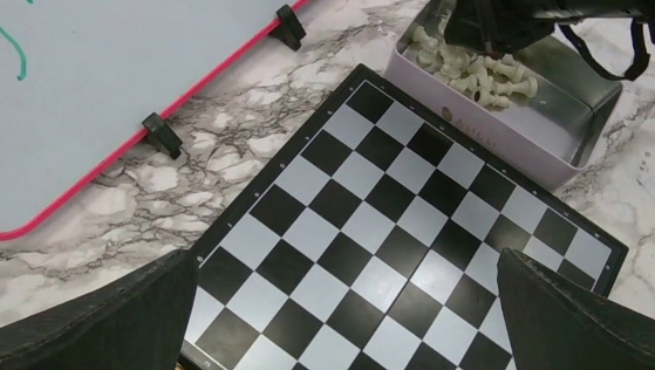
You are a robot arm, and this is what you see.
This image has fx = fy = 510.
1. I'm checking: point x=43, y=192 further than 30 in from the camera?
Nope.
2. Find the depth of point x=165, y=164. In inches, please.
16.4 in.
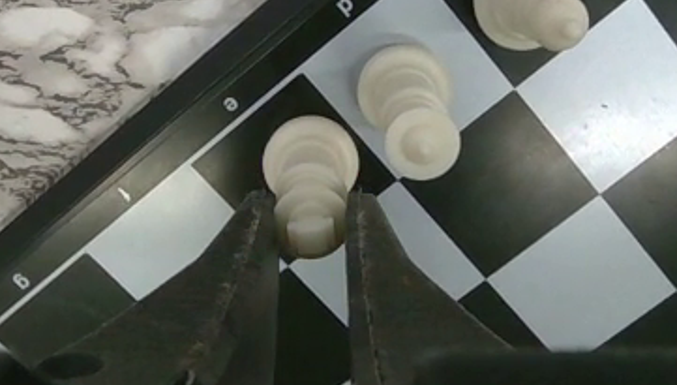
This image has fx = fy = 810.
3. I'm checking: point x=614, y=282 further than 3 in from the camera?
Yep.
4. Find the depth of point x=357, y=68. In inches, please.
6.6 in.
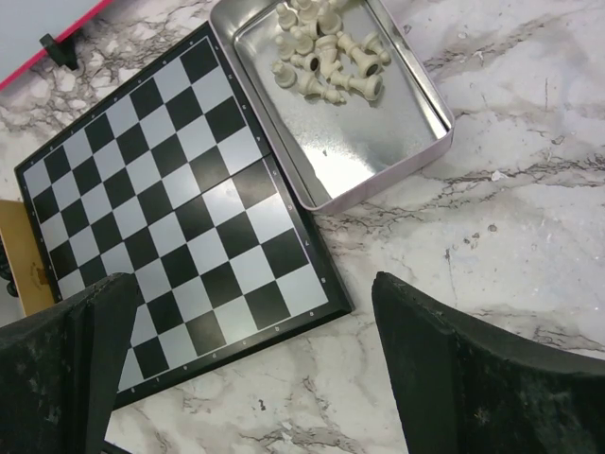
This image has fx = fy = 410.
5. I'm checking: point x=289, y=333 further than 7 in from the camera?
Yep.
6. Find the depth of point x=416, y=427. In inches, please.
4.3 in.
